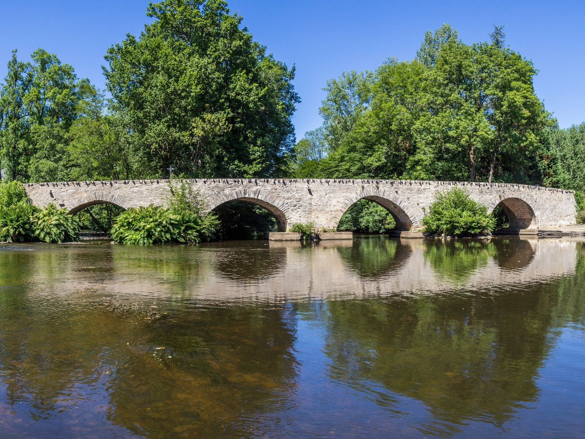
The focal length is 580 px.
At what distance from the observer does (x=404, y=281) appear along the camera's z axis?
14.8 meters

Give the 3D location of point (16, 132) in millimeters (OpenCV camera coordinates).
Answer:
(-20649, -6552, 41343)

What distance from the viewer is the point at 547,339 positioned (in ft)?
28.2

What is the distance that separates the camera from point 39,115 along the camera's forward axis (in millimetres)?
42673

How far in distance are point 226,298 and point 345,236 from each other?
2468 centimetres

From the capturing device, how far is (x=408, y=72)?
44.3m

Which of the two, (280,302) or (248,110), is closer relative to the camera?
(280,302)

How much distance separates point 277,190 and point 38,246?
13.8m

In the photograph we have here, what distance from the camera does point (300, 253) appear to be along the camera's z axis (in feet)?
79.8

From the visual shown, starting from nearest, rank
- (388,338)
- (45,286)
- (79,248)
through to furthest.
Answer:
(388,338), (45,286), (79,248)

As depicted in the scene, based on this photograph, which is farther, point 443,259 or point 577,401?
point 443,259

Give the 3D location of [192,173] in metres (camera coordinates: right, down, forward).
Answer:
(-6.41, -2.95, 36.56)

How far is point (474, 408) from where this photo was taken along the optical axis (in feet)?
18.5

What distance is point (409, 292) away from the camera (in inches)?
504

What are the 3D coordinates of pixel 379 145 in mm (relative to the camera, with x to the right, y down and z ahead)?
(6343, -5527, 44575)

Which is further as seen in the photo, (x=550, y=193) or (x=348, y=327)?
(x=550, y=193)

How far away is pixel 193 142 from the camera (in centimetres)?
3485

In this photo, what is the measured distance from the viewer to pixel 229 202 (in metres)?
38.7

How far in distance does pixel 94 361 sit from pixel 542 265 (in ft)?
53.6

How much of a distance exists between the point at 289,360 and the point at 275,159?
115 feet

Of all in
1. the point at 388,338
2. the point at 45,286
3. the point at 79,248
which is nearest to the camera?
the point at 388,338

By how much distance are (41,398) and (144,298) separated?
5908 millimetres

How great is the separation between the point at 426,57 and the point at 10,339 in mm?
47360
